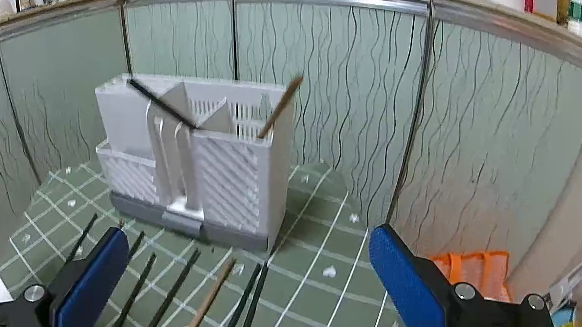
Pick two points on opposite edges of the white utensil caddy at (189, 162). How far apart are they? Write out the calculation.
Physical size ≈ 18.6 cm
Edges: (183, 231), (197, 78)
Size in pixels = √((197 - 183)² + (231 - 78)²) = 154 px
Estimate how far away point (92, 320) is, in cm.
7.3
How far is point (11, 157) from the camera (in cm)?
67.6
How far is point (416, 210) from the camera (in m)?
0.630
